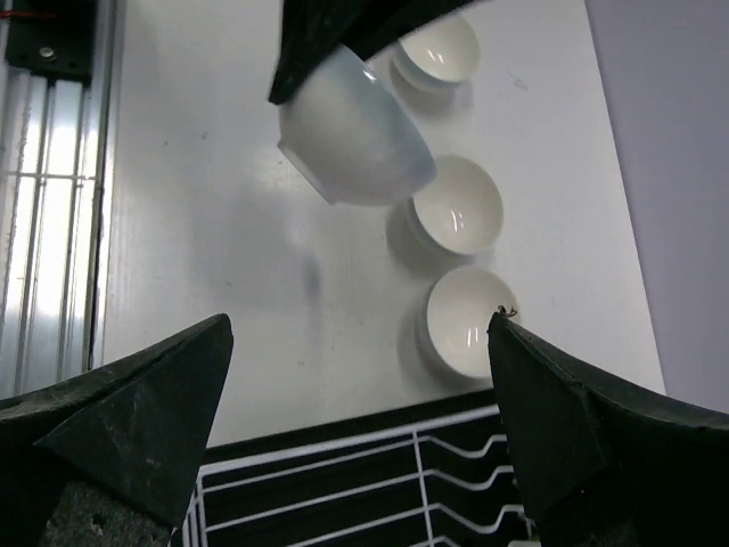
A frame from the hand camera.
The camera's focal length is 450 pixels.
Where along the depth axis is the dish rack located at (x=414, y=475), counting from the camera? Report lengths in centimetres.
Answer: 41.3
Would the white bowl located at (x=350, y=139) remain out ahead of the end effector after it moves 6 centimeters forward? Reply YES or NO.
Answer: YES.
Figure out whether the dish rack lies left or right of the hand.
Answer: right
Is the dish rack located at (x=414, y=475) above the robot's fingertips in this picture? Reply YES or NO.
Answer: NO.
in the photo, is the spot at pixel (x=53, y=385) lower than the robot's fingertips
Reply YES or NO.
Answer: YES.
